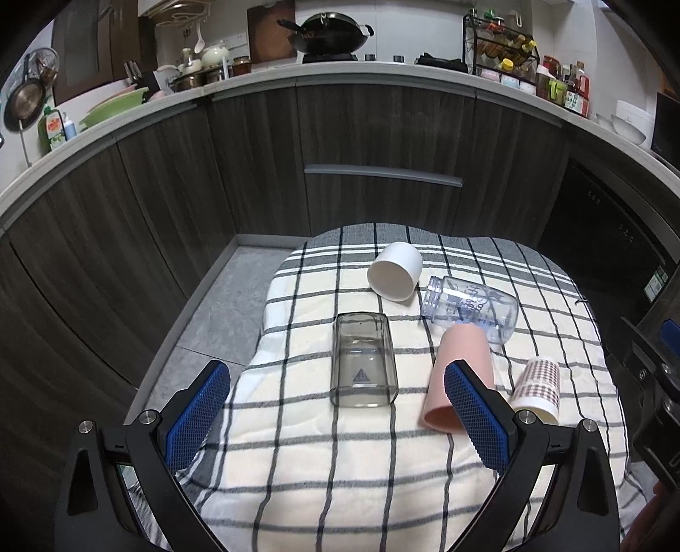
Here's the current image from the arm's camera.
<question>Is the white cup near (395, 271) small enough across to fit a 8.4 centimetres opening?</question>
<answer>yes</answer>
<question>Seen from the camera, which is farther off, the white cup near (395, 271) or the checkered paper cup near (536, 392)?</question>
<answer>white cup</answer>
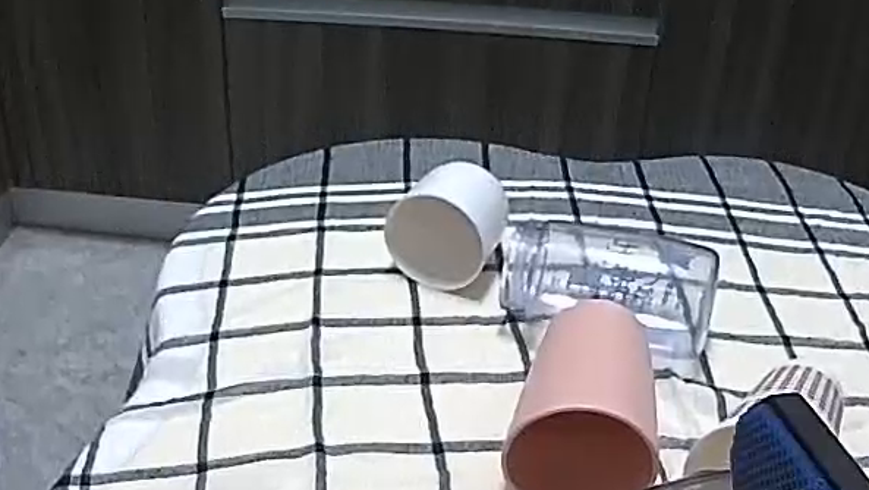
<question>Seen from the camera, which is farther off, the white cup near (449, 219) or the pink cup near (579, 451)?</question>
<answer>white cup</answer>
